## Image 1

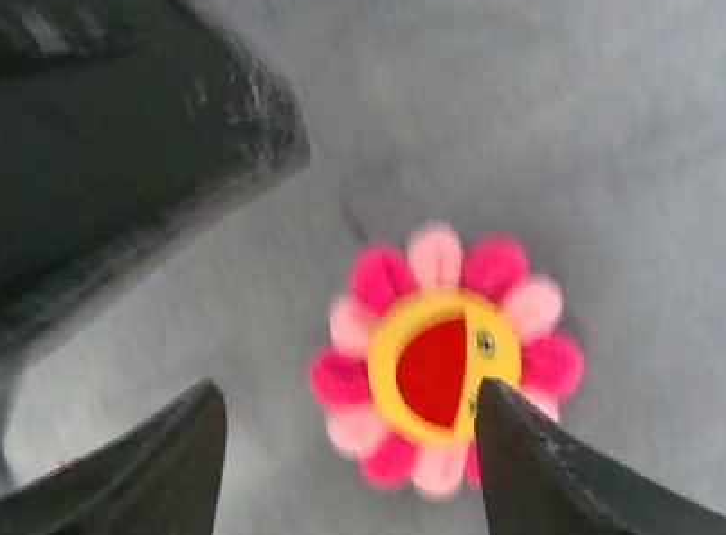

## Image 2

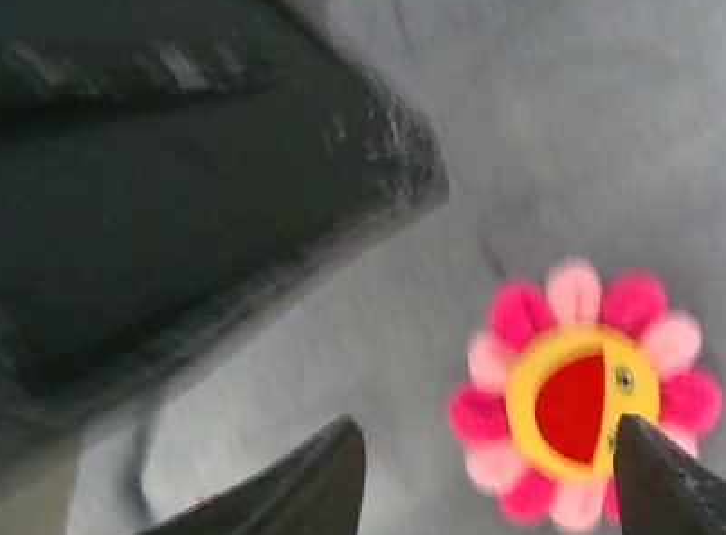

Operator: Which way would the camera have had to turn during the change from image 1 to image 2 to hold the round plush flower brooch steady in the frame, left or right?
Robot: right
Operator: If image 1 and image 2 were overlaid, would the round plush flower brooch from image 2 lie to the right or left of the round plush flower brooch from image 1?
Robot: right
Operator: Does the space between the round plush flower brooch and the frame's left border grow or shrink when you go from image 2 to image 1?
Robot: shrink
